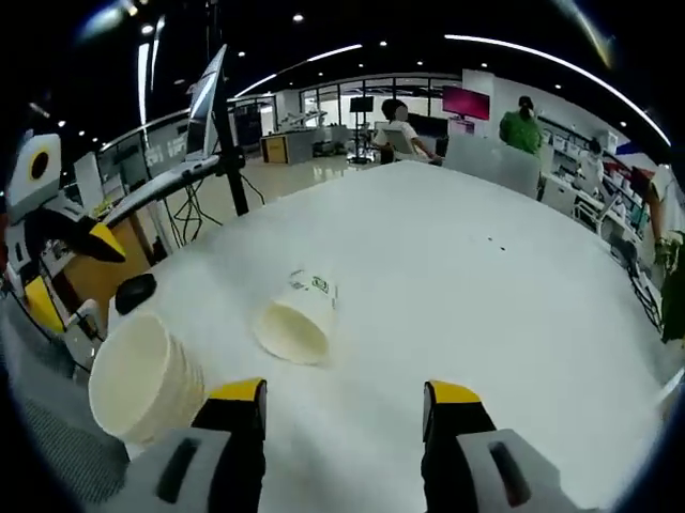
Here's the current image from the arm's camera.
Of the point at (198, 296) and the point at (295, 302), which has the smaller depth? the point at (295, 302)
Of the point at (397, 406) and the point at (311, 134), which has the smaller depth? the point at (397, 406)
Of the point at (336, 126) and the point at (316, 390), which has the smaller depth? the point at (316, 390)
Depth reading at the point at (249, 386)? 89 mm
